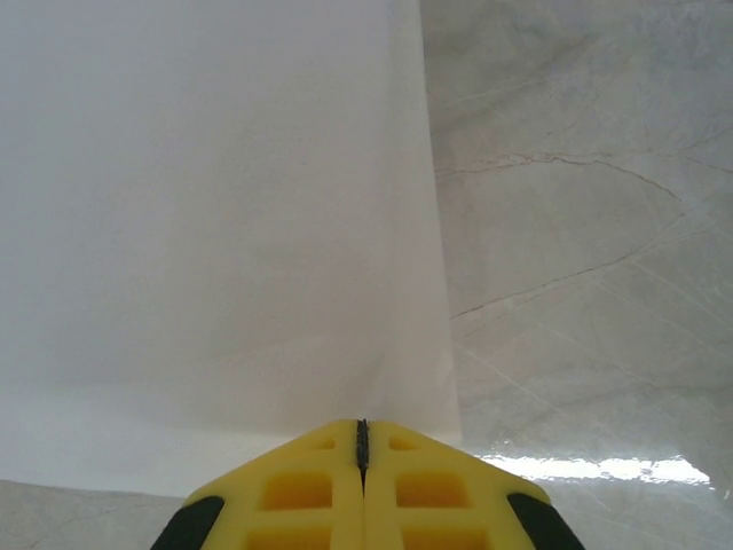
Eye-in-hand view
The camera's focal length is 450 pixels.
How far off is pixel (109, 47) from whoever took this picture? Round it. 0.15 metres
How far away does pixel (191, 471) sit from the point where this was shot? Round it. 0.18 metres
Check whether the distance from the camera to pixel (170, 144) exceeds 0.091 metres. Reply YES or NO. YES
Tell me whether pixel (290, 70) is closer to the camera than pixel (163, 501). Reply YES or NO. YES
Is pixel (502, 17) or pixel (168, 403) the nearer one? Pixel (502, 17)
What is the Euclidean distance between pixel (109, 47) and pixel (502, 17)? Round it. 0.13 metres
